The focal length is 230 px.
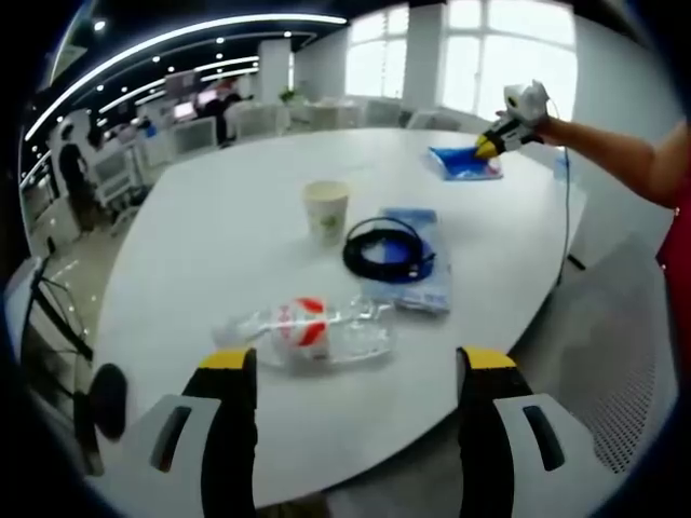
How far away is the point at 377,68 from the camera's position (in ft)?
9.345

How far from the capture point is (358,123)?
2264 mm

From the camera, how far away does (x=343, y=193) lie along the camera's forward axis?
31.1cm

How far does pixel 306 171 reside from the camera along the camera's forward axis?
59.3cm

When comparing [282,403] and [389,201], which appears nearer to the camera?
[282,403]

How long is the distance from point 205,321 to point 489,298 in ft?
1.204

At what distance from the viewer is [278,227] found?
1.245 feet

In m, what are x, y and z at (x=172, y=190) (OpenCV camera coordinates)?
(-0.570, -0.200, 0.530)

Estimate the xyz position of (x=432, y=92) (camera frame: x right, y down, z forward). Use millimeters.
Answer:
(1011, -2099, 2305)

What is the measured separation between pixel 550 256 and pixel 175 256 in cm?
72.2

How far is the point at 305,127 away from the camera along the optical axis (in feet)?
10.469

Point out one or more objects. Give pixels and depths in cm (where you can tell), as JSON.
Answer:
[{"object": "paper cup", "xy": [326, 209], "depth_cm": 30.4}, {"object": "white table", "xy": [216, 228], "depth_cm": 37.2}, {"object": "clear blue-tinted bag", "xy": [423, 283]}, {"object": "blue packet", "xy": [462, 162], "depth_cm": 34.0}, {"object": "clear plastic bottle", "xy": [310, 329]}, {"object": "coiled black cable", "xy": [387, 248]}]

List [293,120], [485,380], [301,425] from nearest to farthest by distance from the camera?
[485,380] < [301,425] < [293,120]

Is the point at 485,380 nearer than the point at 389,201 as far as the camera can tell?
Yes

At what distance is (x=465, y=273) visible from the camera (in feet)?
1.014

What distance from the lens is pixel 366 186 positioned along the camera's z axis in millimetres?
521

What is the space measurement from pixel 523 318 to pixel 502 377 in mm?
242

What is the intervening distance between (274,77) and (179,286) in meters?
5.909
